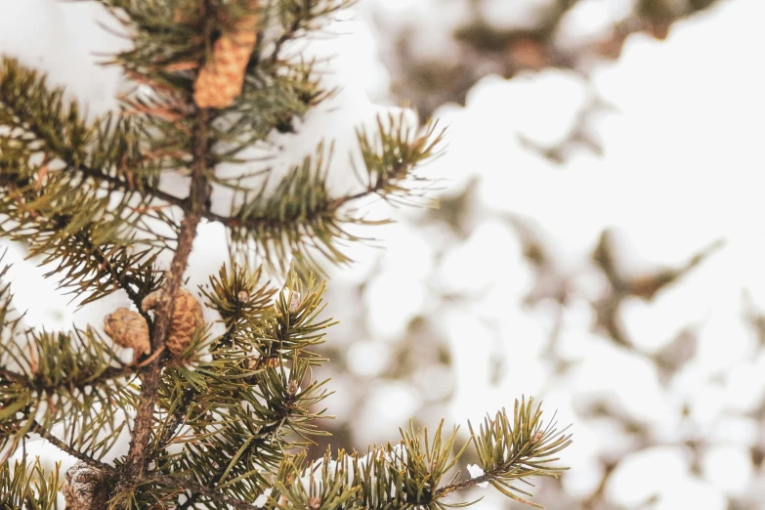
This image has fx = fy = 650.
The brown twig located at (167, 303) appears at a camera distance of 40.5 centimeters.
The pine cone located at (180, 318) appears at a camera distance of 41.9 centimeters.
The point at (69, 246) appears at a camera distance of 42.9 centimeters.
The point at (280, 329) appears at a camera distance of 50.8 centimeters.
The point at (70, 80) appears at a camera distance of 37.2 centimeters.
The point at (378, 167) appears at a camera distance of 36.6 centimeters.
